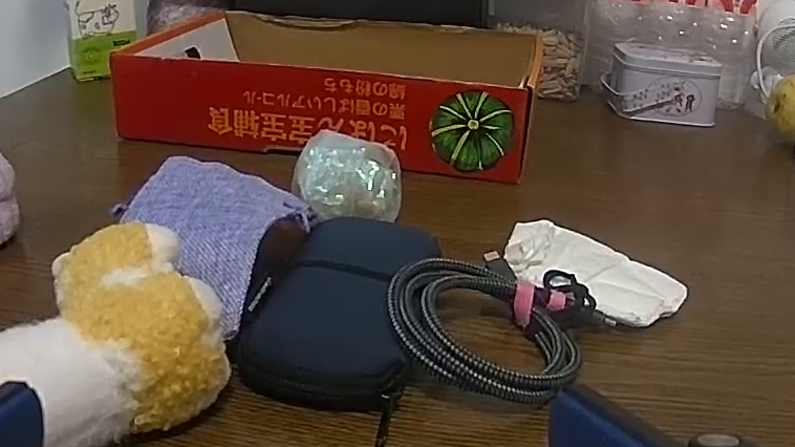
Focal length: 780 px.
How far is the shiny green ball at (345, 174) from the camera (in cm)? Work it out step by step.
Physical span: about 6.0 cm
Opposite edges: (294, 172), (401, 177)
Apparent span = sqrt((401 - 294)^2 + (177 - 172)^2) = 107 px
Distance = focal length * physical span / apparent span = 780 * 6.0 / 107 = 43.7 cm
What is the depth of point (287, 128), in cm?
57.5
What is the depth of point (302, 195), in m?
0.432
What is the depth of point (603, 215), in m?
0.488
